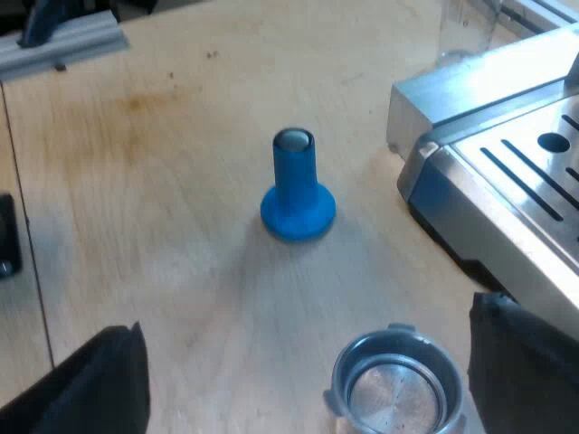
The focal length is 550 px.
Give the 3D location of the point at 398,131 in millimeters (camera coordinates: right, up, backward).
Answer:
(74, 69, -403)

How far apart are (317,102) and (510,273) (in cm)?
23.4

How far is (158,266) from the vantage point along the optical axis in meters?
0.355

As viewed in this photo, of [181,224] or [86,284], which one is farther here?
[181,224]

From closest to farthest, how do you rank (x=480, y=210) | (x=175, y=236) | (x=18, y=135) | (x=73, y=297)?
(x=480, y=210) < (x=73, y=297) < (x=175, y=236) < (x=18, y=135)

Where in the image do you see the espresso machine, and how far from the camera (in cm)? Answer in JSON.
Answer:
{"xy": [507, 199], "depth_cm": 30.5}

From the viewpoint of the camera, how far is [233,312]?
329 mm

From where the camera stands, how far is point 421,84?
387 millimetres

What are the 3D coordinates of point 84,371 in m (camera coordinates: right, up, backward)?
(-0.033, -0.022, -0.085)

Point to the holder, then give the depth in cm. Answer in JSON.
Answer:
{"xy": [396, 379], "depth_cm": 28.0}

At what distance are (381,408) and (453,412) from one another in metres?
0.041

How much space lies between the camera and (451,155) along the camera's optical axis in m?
0.330

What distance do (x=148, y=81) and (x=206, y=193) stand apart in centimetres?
15.8

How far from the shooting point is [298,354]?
0.309 meters

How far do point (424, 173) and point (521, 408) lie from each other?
263 mm

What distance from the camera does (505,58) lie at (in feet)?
1.324

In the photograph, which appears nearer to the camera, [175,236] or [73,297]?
[73,297]

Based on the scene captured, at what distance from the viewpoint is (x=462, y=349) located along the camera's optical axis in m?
0.307

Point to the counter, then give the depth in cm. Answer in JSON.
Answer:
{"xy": [163, 226], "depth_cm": 37.8}

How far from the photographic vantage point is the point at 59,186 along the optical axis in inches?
16.06
